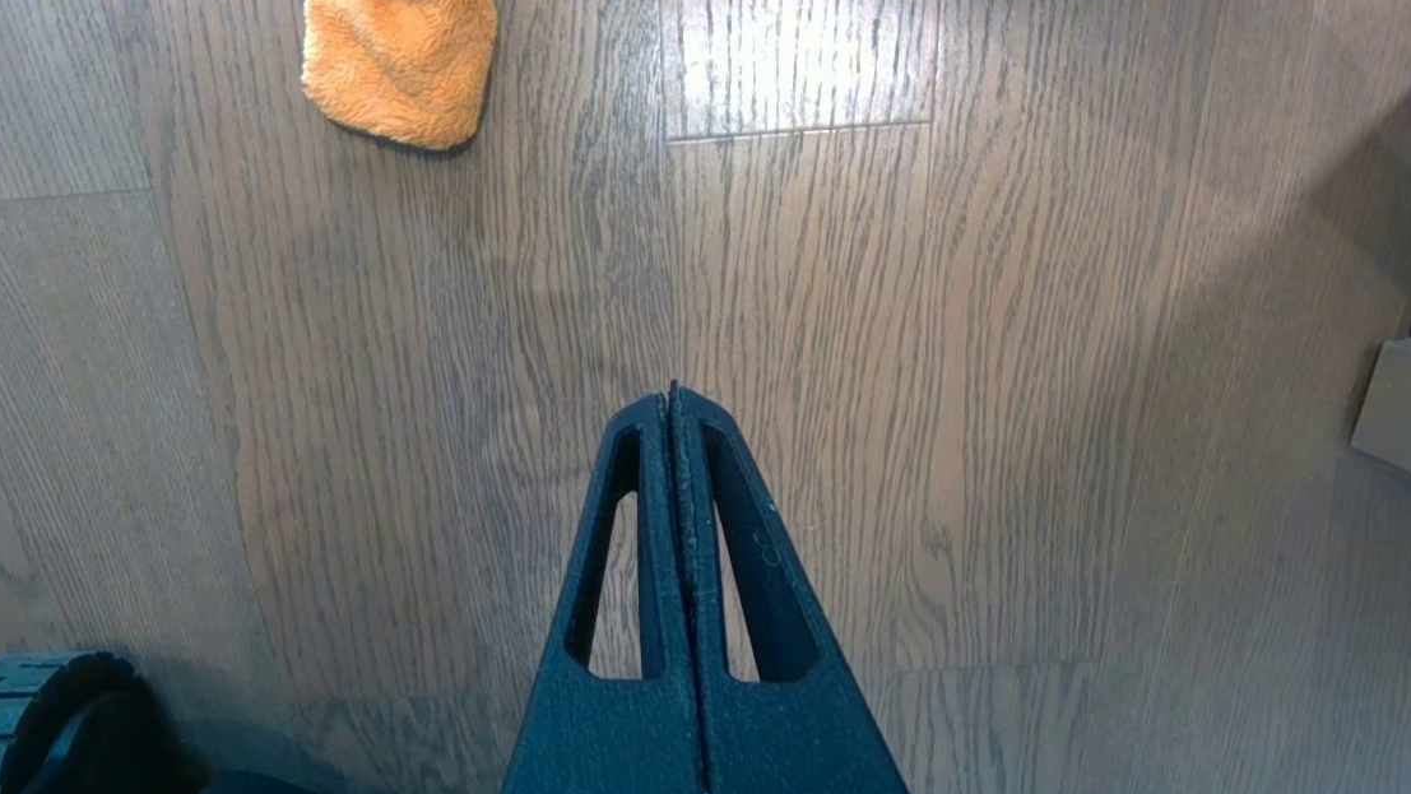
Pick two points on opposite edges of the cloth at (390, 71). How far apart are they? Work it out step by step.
Actual size ≈ 8.8 cm
Opposite edges: (301, 71), (490, 71)
Apparent size = 490 − 301 = 189 px
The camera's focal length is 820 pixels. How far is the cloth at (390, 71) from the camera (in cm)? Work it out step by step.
Distance = focal length × actual size / apparent size = 820 × 8.8 / 189 = 38.2 cm
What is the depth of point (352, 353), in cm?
42.9
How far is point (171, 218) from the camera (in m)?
0.406
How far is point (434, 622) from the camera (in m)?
0.486
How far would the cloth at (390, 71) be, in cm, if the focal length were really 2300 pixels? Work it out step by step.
Distance = focal length × actual size / apparent size = 2300 × 8.8 / 189 = 107.1 cm
